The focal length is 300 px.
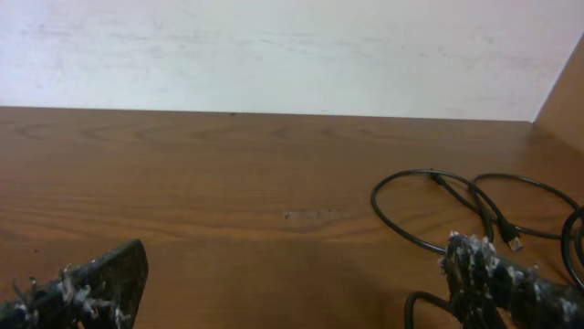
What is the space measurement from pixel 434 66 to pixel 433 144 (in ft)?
0.54

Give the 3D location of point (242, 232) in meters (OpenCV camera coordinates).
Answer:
(-0.052, 0.077, 0.329)

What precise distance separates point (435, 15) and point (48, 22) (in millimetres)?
685

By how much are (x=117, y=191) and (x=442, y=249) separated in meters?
0.39

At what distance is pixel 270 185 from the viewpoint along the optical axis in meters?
0.40

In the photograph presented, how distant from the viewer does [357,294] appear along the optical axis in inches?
10.65

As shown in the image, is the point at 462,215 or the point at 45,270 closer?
the point at 45,270

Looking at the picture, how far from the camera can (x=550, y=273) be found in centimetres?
30.0

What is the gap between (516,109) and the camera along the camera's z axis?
0.62 meters

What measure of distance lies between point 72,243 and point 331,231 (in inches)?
10.84

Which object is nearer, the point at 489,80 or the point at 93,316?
the point at 93,316

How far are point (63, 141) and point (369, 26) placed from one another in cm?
55.8

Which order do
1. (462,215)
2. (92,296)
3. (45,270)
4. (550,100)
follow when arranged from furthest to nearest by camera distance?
(550,100), (462,215), (45,270), (92,296)

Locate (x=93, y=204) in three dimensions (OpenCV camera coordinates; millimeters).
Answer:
(-237, 50, 356)

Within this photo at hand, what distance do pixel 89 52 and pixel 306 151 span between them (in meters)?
0.44

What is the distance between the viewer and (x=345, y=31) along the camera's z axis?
21.11 inches

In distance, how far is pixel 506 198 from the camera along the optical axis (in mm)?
403

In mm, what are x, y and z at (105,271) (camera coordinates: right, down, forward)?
(-46, 27, 74)

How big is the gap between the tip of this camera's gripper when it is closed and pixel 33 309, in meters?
0.06

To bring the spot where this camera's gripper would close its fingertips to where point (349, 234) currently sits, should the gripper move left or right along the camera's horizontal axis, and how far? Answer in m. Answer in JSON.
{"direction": "right", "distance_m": 0.068}

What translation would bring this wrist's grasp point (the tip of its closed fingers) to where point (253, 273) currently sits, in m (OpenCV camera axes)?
(-0.035, 0.072, 0.190)

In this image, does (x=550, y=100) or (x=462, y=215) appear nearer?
(x=462, y=215)

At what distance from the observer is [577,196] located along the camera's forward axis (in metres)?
0.42

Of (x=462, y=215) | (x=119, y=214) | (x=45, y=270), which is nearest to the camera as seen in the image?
(x=45, y=270)

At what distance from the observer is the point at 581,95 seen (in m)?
0.55

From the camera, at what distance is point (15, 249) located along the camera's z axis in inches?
11.60

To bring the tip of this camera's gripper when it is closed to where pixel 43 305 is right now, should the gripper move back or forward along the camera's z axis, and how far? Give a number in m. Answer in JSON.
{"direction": "back", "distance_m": 0.037}
